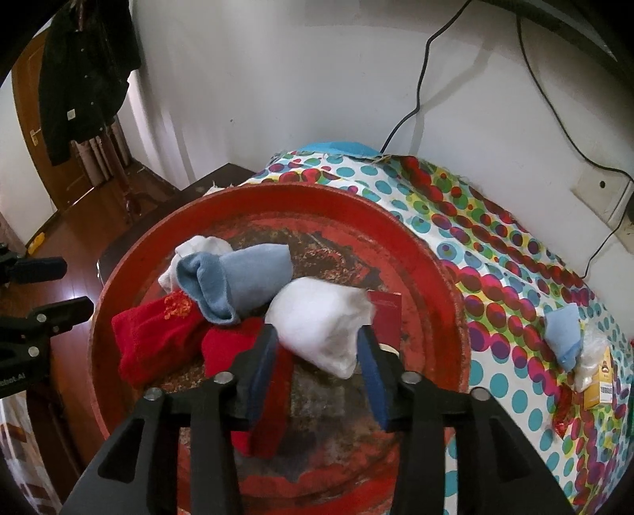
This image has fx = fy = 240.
Distance, pixel 245,410 to pixel 138,296?
1. 6.6 centimetres 2. 42.0 centimetres 3. 12.3 centimetres 4. 22.7 centimetres
4.
Estimate the depth separation of pixel 491,285 relative to pixel 245,410.
1. 16.3 centimetres 2. 9.5 centimetres
1.
Estimate how far pixel 400,260 lies from pixel 267,299 in the physical scene.
1. 3.9 centimetres 2. 9.1 centimetres 3. 13.8 centimetres 4. 6.0 centimetres
3.
Which one is less deep in the scene, pixel 481,229 or pixel 390,288?
1. pixel 390,288 2. pixel 481,229
1.
How much distance separates the camera from pixel 267,299?
1. 2.7 centimetres 2. 9.9 centimetres 3. 5.2 centimetres 4. 19.0 centimetres
4.
Calculate the distance from pixel 481,229 to pixel 390,288.
1. 32.1 centimetres 2. 54.9 centimetres 3. 18.8 centimetres 4. 93.7 centimetres
3.
How far back from the lens is pixel 138,296?
1. 21.2 centimetres 2. 37.1 centimetres 3. 12.1 centimetres
1.
